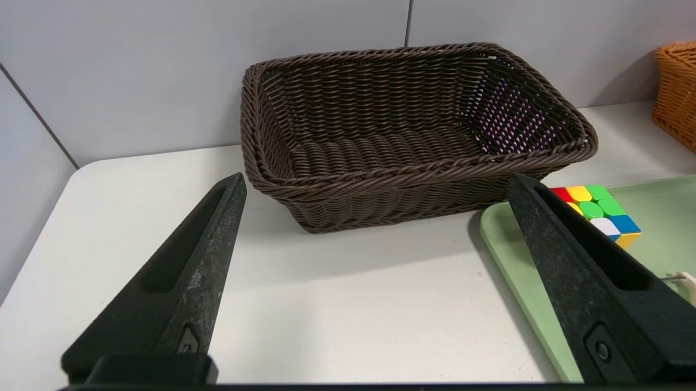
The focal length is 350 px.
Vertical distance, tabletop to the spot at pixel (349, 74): 3.5 in.
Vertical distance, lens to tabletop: 10.9 in.
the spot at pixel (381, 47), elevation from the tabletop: 4.3 in.
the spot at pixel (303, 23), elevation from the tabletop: 5.6 in.
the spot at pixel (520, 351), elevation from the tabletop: 0.0 in.
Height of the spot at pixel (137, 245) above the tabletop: 0.0 in.
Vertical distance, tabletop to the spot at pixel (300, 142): 0.6 in.
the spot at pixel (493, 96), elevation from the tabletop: 2.4 in.
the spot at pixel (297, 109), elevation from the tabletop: 2.1 in.
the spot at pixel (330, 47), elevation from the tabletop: 4.5 in.
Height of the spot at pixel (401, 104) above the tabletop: 1.8 in.
